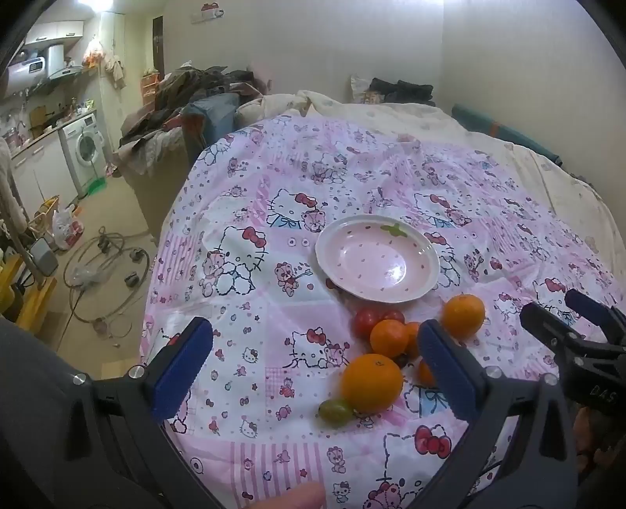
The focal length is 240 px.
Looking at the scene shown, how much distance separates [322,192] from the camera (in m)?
0.508

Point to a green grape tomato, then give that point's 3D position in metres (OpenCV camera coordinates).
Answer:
(335, 409), at (0.019, 0.146, 0.188)

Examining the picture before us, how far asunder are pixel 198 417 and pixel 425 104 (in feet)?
5.507

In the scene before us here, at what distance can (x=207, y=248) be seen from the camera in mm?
346

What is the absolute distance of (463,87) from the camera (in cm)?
117.2

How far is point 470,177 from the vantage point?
643mm

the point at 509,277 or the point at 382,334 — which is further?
the point at 509,277

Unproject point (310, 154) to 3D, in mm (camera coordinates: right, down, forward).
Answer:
(-9, -253, 597)

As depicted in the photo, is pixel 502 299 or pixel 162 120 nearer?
pixel 502 299

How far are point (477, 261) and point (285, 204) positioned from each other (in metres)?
0.385

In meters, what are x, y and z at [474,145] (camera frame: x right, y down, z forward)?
(0.777, -0.511, 0.902)

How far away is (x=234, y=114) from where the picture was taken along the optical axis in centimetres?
73.5

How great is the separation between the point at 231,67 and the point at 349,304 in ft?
5.370

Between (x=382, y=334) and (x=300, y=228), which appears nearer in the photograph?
(x=382, y=334)

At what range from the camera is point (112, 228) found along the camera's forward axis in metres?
1.187

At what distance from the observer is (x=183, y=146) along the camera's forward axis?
63.2 cm

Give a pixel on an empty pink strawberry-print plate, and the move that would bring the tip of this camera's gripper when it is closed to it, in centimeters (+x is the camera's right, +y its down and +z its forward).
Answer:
(377, 261), offset (10.2, -1.8, 25.1)

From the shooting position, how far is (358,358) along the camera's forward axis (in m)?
0.223

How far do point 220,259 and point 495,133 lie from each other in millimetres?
1501
